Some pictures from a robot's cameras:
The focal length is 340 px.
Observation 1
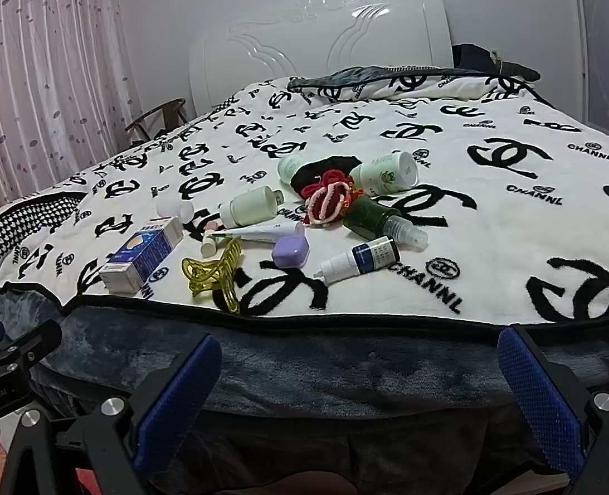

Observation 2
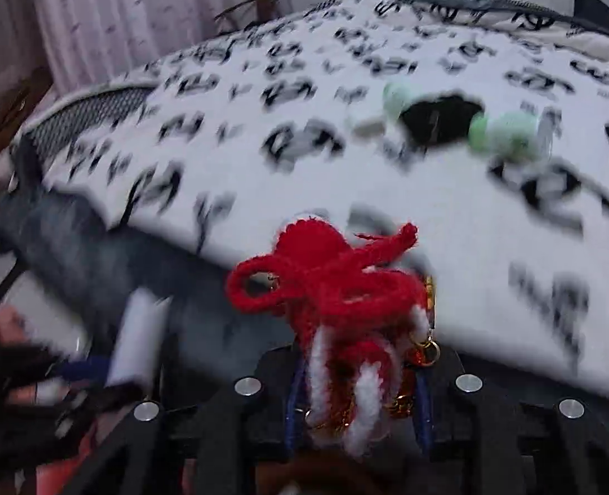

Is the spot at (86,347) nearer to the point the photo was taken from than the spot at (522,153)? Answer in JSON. {"estimate": false}
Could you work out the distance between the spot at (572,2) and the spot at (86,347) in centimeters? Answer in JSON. {"estimate_cm": 243.2}
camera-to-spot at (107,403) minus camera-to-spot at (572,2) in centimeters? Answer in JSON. {"estimate_cm": -90.8}
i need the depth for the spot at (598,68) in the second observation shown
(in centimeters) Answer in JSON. {"estimate_cm": 39.4}
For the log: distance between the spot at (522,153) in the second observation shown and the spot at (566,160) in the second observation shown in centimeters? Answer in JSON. {"estimate_cm": 5.0}
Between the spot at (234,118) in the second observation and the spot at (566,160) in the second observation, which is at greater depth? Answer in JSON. {"estimate": "spot at (234,118) in the second observation"}
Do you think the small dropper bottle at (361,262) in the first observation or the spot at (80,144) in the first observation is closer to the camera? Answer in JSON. {"estimate": "small dropper bottle at (361,262) in the first observation"}
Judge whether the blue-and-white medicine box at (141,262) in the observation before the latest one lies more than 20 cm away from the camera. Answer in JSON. {"estimate": true}
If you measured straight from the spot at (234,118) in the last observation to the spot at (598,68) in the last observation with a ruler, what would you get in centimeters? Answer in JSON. {"estimate_cm": 67.0}
